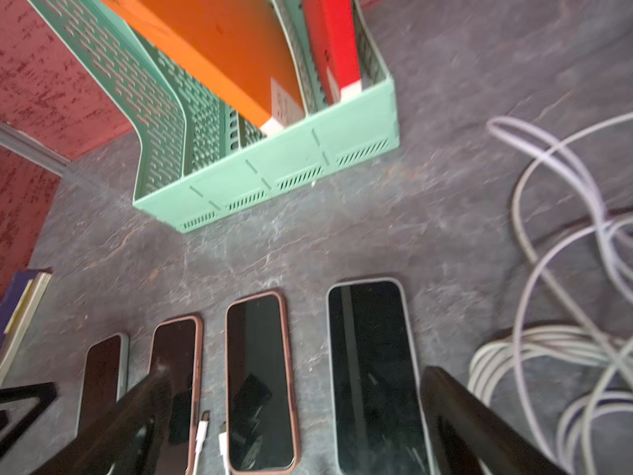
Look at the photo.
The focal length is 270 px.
Which has the lower depth value, the point at (188, 48) or the point at (389, 86)?
=> The point at (188, 48)
what is distance of the point at (476, 272) to the camera
Report lengths in millimetres.
=> About 252mm
What's the camera's distance to the point at (415, 403) (millimetres)?
=> About 222mm
What distance is there between the point at (261, 86) and the point at (389, 86) (millimetres)?
=> About 122mm
What is the distance between the camera and the point at (426, 364) (millimetres)?
=> About 238mm
